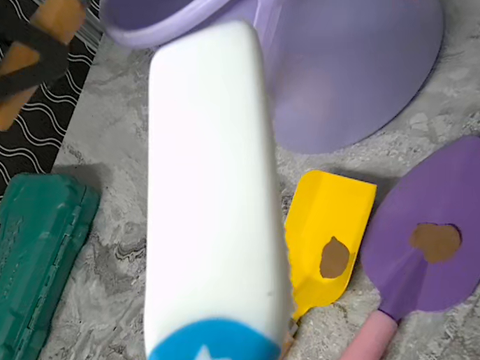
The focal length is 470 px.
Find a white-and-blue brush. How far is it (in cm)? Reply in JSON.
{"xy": [209, 177], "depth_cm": 11.5}
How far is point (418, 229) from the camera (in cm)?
29.8
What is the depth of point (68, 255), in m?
0.564
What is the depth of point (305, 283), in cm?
34.3
